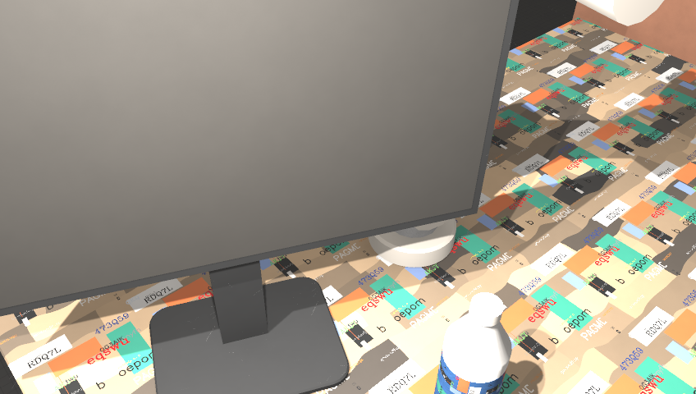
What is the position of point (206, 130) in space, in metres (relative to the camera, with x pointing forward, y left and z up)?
(0.562, 0.124, 0.058)

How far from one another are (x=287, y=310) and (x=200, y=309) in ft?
0.361

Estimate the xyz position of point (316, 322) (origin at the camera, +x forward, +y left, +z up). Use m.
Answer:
(0.798, 0.039, -0.156)

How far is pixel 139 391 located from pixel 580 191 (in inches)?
27.68

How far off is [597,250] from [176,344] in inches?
23.12

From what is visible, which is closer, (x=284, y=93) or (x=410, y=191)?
(x=284, y=93)

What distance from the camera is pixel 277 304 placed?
2.686 feet

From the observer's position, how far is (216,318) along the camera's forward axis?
0.800 metres

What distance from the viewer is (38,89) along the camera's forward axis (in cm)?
49.2

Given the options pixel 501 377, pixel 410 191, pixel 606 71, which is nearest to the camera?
pixel 501 377

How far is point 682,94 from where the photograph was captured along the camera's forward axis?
122.9 cm

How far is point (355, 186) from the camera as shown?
659 mm

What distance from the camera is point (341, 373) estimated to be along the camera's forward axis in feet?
2.439

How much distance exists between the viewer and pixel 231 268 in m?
0.693

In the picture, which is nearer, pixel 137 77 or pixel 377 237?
pixel 137 77

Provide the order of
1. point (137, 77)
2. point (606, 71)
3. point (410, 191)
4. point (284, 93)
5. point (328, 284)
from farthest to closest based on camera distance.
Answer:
point (606, 71) → point (328, 284) → point (410, 191) → point (284, 93) → point (137, 77)

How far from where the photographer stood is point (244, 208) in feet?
2.072

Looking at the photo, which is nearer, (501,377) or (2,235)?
(2,235)

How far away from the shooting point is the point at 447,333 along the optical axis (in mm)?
631

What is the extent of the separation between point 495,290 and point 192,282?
0.404 meters

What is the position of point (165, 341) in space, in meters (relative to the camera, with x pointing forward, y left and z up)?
(0.774, 0.220, -0.174)

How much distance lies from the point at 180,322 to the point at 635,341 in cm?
56.5

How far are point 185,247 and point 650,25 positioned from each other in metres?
1.148
